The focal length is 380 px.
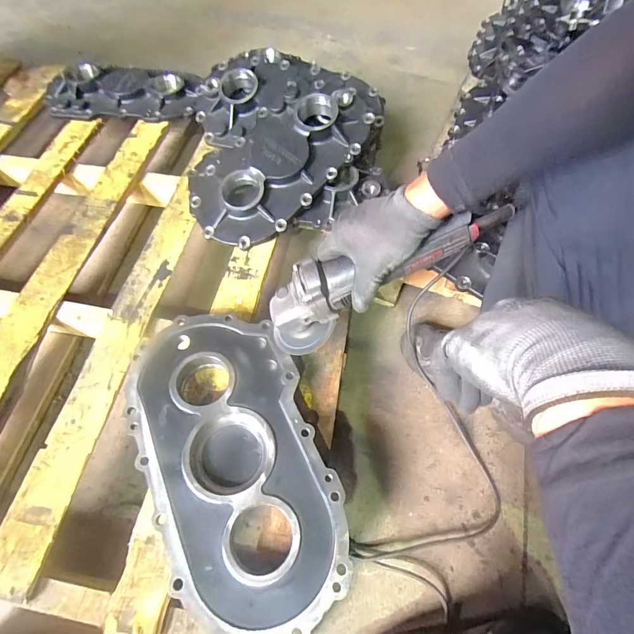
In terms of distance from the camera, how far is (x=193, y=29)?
1222mm

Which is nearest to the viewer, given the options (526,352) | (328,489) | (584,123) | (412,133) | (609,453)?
(609,453)

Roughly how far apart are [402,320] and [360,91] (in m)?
0.483

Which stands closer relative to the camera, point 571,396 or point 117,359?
point 571,396

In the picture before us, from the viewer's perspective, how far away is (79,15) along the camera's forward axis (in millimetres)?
1284

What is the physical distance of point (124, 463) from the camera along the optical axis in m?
0.599

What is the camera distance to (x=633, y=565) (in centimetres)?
12.8

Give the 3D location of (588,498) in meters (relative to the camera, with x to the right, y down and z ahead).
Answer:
(0.106, 0.071, 0.147)

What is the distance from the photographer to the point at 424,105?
3.721 feet

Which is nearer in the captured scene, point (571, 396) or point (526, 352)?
point (571, 396)

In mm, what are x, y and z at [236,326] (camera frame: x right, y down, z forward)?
(-121, 15, 568)

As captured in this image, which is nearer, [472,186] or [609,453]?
[609,453]

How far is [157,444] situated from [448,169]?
45.8cm

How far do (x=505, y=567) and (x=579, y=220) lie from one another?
1.587ft

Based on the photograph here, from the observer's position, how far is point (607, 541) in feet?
0.447

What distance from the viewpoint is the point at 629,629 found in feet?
0.400

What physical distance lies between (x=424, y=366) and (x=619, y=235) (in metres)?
0.353

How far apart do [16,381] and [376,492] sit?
579 mm

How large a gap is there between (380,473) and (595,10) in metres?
0.966

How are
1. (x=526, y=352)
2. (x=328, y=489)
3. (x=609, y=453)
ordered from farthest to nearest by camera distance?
(x=328, y=489)
(x=526, y=352)
(x=609, y=453)

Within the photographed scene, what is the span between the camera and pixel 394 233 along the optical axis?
15.05 inches

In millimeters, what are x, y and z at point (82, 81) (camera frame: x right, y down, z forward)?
(-559, -561, 897)

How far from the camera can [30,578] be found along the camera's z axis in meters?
0.437
